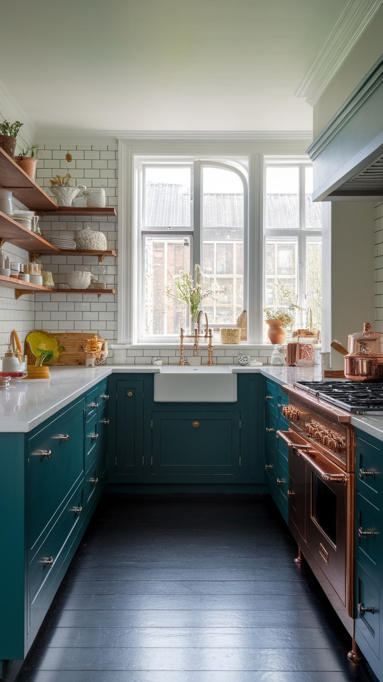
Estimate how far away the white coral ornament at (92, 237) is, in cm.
441.4
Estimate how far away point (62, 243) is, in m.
4.371
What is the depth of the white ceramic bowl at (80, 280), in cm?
440.6
